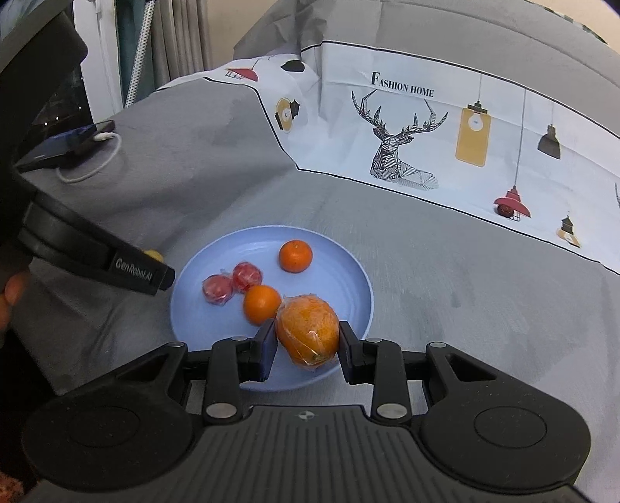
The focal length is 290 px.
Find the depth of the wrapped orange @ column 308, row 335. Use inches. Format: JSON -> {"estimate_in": 4.8}
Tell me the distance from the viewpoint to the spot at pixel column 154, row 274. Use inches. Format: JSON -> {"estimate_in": 5.3}
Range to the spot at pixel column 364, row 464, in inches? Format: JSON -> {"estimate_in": 1.6}
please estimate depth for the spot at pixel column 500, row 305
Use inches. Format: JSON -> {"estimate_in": 11.6}
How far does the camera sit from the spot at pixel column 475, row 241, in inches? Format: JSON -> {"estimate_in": 14.8}
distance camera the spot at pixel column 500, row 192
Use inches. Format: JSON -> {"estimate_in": 17.4}
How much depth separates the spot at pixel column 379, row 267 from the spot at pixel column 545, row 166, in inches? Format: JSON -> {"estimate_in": 2.4}
